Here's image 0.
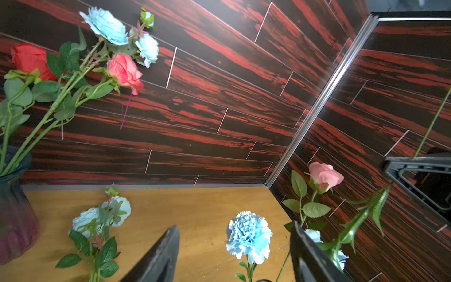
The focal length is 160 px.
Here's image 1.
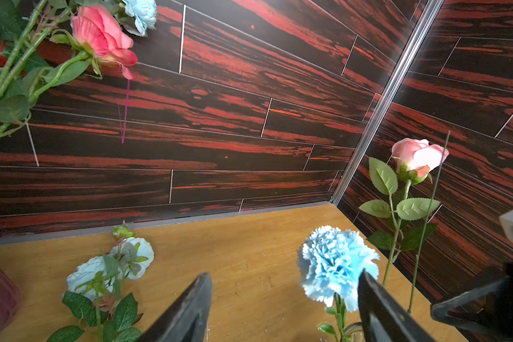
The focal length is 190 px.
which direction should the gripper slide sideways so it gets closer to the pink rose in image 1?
left

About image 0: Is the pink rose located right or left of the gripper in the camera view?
left

